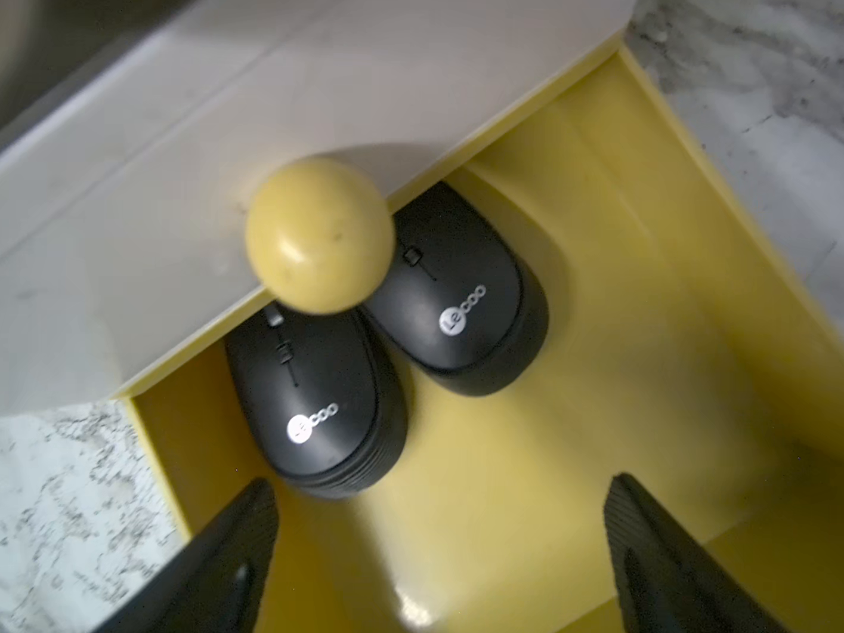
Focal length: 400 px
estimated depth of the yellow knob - 6.9 centimetres.
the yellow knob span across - 2.7 centimetres.
